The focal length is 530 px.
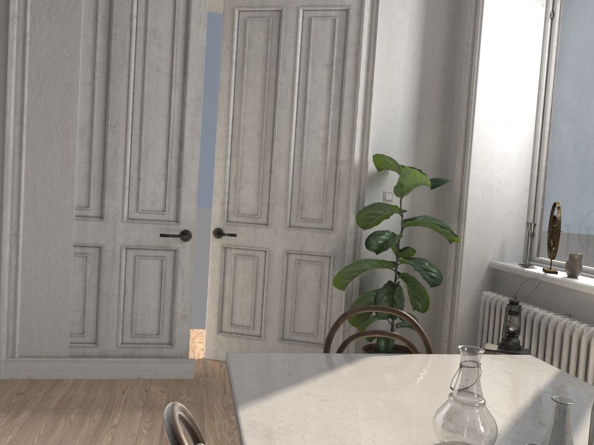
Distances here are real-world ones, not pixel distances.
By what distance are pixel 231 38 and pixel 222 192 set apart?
1.15 meters

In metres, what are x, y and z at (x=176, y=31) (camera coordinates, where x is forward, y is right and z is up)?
(3.59, -0.81, 1.28)

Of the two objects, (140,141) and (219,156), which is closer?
(140,141)

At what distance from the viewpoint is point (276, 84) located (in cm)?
396

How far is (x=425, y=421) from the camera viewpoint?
127cm

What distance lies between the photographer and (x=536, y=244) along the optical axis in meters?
3.65

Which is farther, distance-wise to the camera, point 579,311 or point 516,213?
point 516,213

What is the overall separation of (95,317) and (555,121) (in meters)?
3.34

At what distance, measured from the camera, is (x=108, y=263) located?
358 centimetres

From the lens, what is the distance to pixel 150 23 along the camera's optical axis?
3566 mm

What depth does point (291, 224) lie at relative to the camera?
3.97 m

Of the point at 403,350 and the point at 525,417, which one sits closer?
the point at 525,417

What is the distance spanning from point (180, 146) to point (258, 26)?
1.12 metres

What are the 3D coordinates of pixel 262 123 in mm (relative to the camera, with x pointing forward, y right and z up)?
(3999, -256, 737)

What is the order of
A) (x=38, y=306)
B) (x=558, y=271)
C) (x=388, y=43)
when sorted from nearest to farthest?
(x=558, y=271), (x=38, y=306), (x=388, y=43)

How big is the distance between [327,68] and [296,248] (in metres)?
1.33

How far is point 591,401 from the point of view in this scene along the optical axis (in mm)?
1486

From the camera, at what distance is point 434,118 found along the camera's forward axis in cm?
393

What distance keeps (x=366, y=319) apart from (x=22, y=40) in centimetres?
295

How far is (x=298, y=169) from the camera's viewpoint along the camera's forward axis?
3952mm

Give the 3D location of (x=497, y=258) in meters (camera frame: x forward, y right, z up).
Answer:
(3.69, 1.38, -0.25)

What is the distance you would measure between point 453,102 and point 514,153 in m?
0.58

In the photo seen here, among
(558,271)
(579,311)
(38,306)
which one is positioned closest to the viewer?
(579,311)
